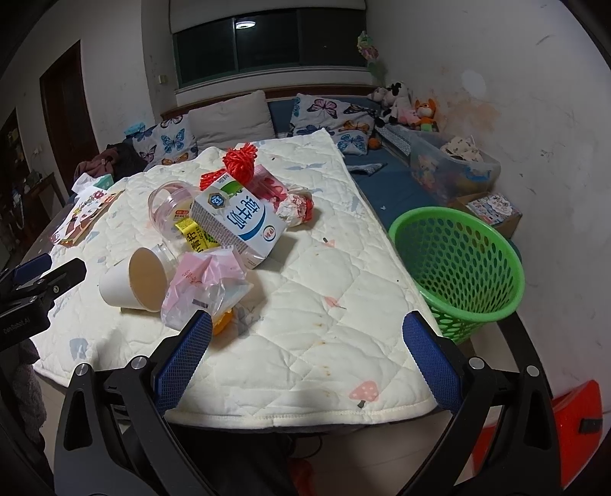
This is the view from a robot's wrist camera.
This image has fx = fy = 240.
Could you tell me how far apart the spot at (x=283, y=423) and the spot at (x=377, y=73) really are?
253.2 cm
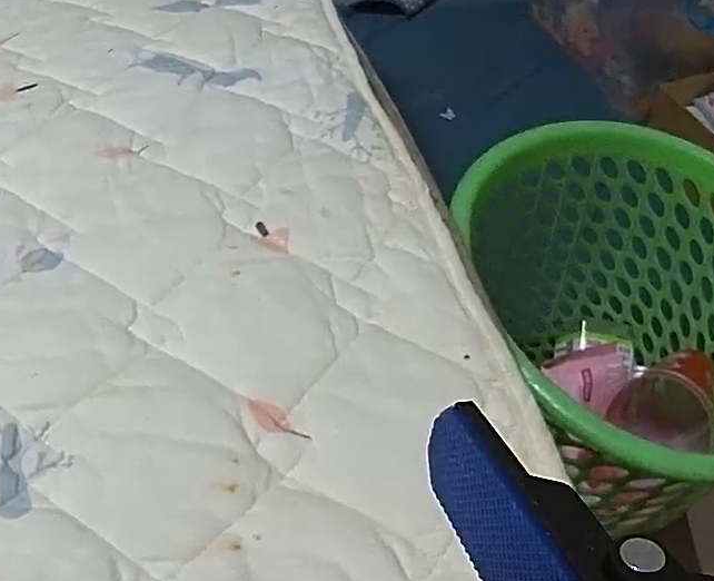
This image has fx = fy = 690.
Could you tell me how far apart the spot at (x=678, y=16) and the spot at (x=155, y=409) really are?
89.8 cm
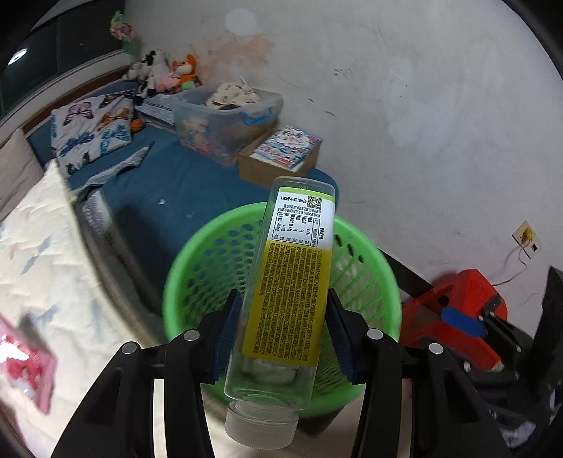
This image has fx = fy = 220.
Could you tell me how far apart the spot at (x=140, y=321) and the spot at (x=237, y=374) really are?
13.9 cm
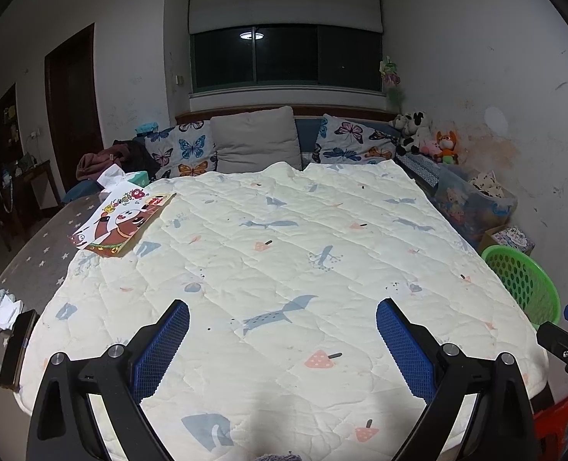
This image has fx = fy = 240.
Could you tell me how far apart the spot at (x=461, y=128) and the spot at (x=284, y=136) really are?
122.1 cm
